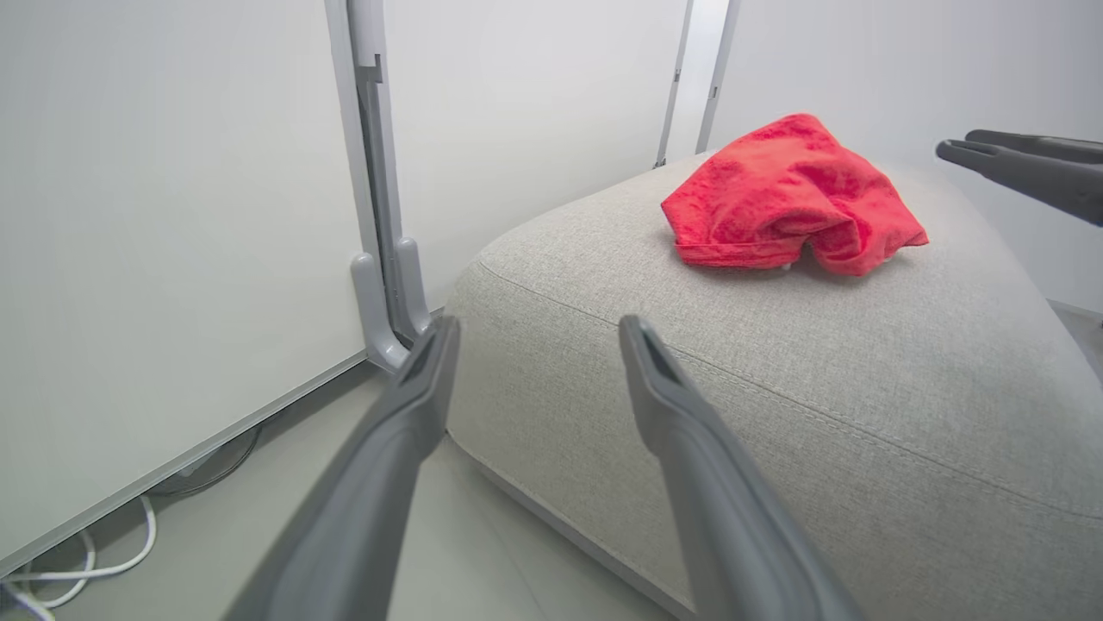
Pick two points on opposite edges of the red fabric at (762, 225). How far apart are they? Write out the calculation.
Physical size ~ 18.9 cm
Opposite edges: (687, 263), (875, 169)
Size in the image = sqrt((875 - 687)**2 + (263 - 169)**2) = 210 px
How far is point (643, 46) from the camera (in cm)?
112.5
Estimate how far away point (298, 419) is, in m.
0.662
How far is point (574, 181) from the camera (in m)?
1.078
